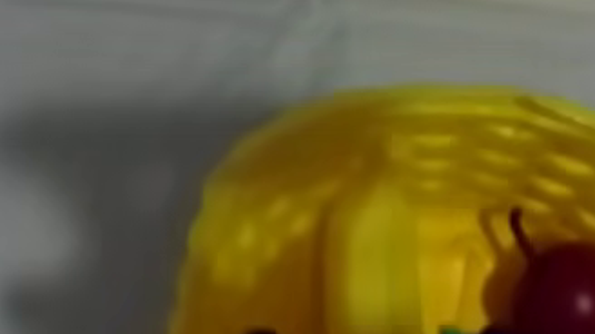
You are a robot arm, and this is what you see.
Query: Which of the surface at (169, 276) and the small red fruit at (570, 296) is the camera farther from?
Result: The surface at (169, 276).
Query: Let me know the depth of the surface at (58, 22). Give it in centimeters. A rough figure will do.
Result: Approximately 41 centimeters.
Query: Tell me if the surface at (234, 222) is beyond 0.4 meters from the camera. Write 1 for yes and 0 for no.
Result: 0
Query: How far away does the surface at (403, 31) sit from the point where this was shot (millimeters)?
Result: Approximately 381 millimeters.
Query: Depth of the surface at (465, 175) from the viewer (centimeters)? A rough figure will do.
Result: Approximately 29 centimeters.
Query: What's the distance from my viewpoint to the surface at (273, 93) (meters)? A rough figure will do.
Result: Approximately 0.38 meters.
